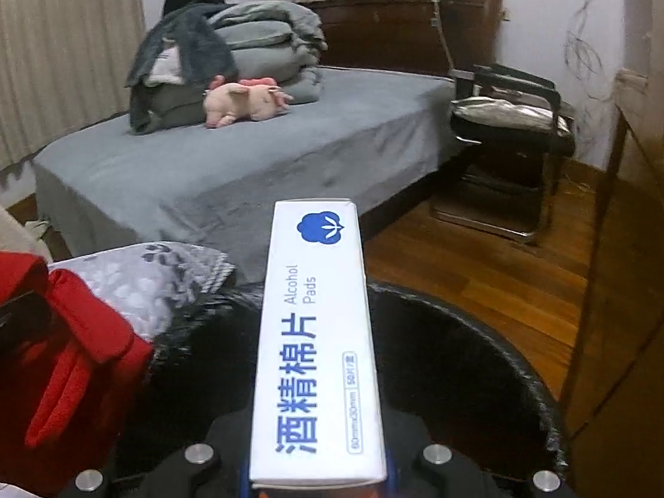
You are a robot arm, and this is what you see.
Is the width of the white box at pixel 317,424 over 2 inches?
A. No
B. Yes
A. No
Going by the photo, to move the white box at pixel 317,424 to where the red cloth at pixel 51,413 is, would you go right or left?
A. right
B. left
B. left
